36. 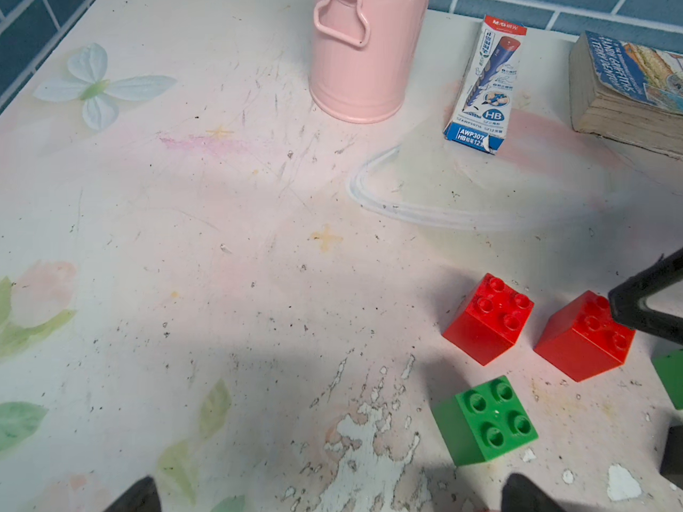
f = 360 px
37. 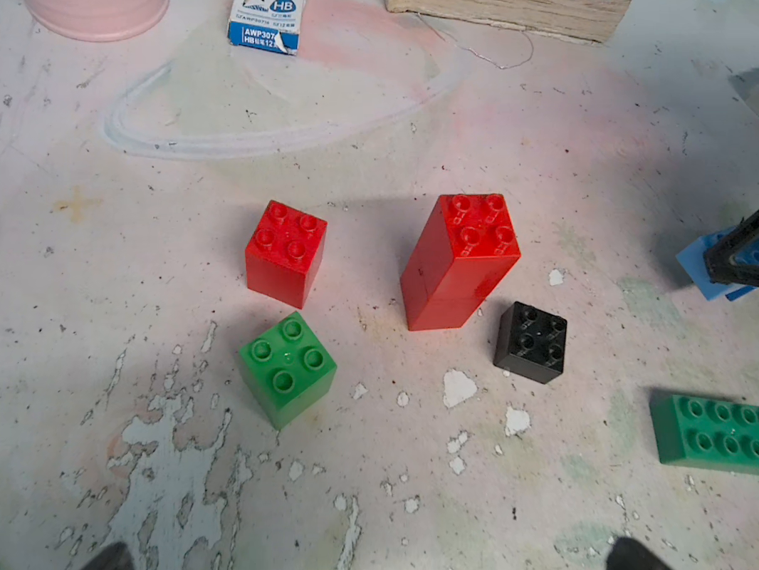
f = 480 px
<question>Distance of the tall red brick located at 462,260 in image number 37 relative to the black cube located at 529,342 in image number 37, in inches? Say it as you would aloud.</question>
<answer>three inches</answer>
